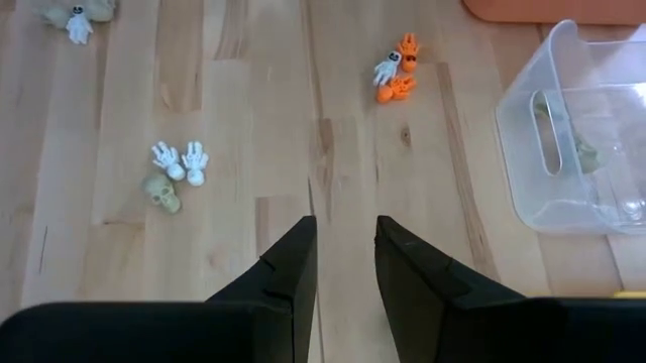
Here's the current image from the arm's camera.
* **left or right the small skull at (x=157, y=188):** Left.
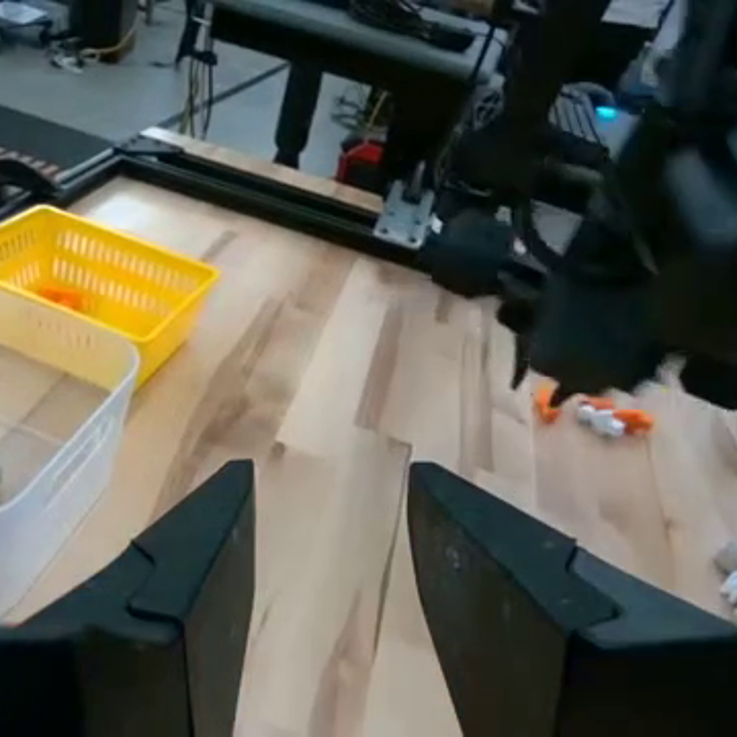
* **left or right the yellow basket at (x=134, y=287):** Left.
